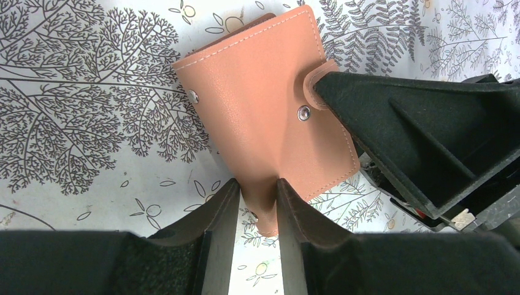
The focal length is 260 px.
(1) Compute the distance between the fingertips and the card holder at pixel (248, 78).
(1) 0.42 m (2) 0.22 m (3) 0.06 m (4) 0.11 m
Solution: 3
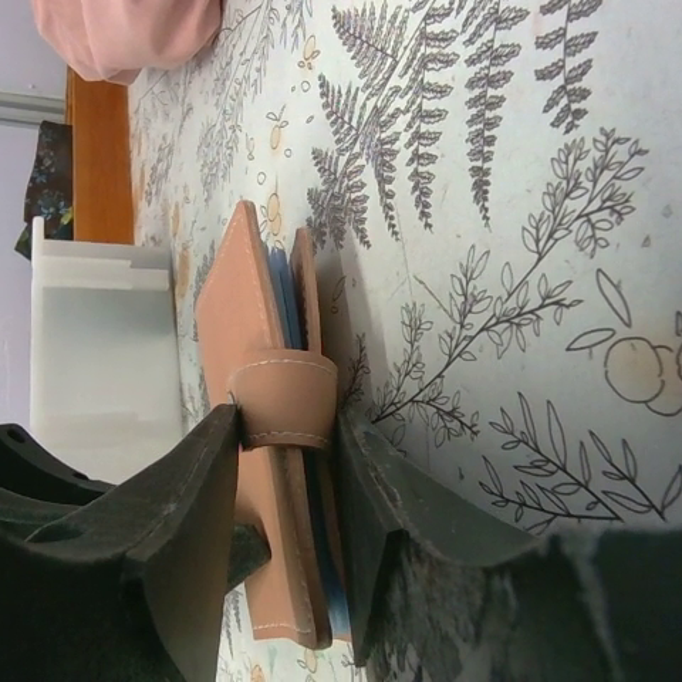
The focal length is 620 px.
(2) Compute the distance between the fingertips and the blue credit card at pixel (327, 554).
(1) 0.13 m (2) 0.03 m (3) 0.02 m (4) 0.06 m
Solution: 2
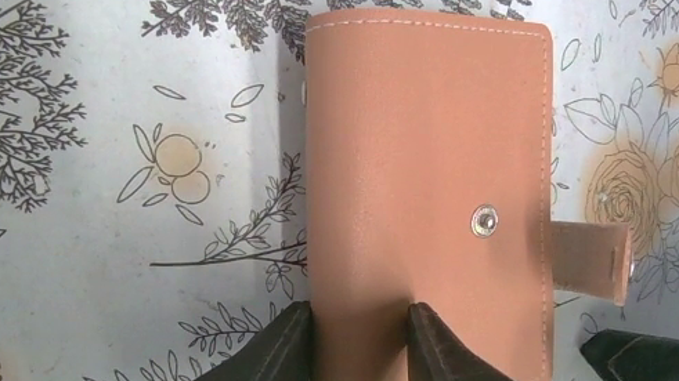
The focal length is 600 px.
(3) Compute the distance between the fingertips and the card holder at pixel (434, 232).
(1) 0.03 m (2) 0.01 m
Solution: 1
